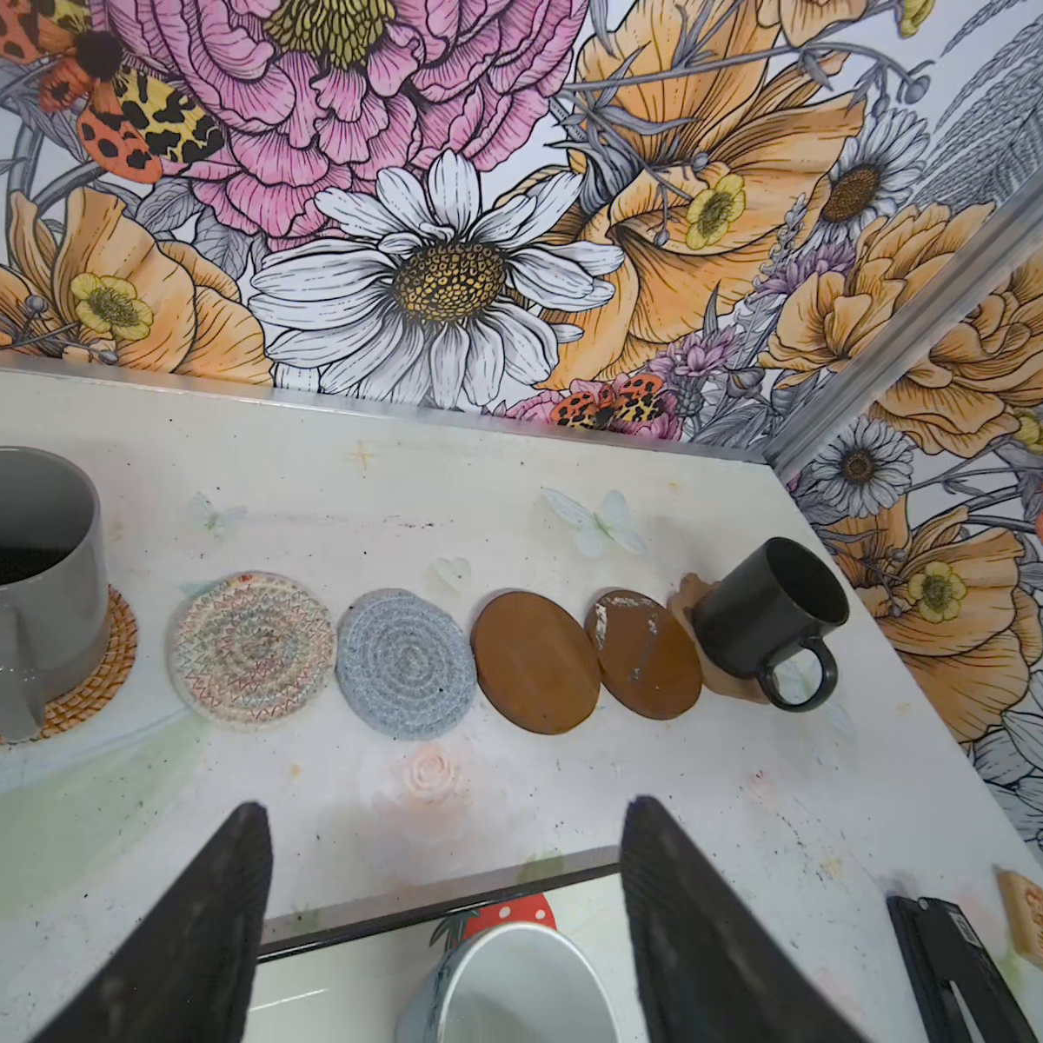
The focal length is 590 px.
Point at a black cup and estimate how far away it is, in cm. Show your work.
Position in the image: (764, 609)
Edges: (736, 677), (833, 572)
Apparent size = √((833 − 736)² + (677 − 572)²) = 143 px
Real size ≈ 12.0 cm
Distance from the camera = focal length × real size ÷ apparent size = 590 × 12.0 ÷ 143 = 49.5 cm
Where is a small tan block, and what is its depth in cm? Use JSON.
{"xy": [1030, 916], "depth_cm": 47.3}
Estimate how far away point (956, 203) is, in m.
0.60
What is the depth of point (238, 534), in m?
0.45
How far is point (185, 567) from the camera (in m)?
0.42
